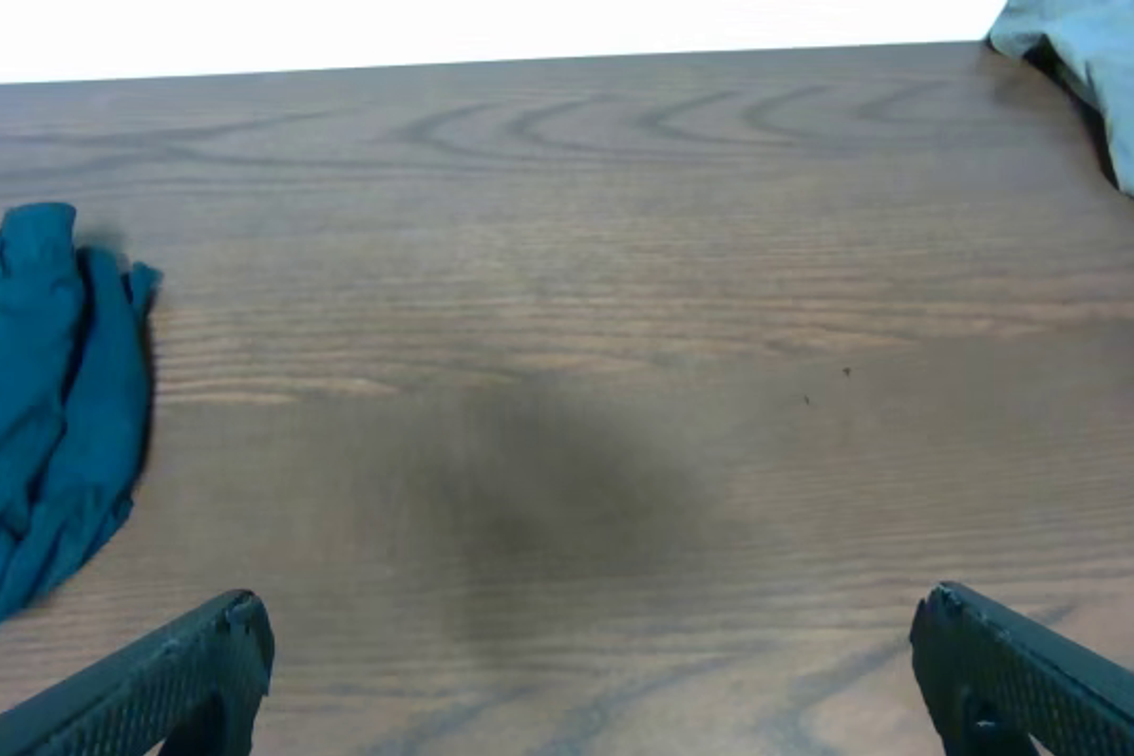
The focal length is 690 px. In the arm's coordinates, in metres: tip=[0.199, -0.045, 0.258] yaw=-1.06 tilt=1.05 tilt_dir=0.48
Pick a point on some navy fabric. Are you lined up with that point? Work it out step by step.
Navy fabric: at (32, 389)
Where the gripper would land if lowered straight down: below the picture
Gap right in the picture: about -0.297 m
Gap up in the picture: about 0.179 m
Picture right, in the arm's axes = (cos(yaw), sin(yaw)) = (cos(-1.06), sin(-1.06)) = (0.489, -0.872)
Picture up, in the arm's axes = (-sin(yaw), cos(yaw)) = (0.872, 0.489)
Move = gap right * picture right + gap up * picture up = -0.297 * (0.489, -0.872) + 0.179 * (0.872, 0.489) = (0.011, 0.347) m
Target = tip + move = (0.199, -0.045) + (0.011, 0.347) = (0.210, 0.302) m
Distance to move = sqrt(0.011^2 + 0.347^2) = 0.347 m
Lined up (within 0.02 m)? 0.347 >= 0.02, so no
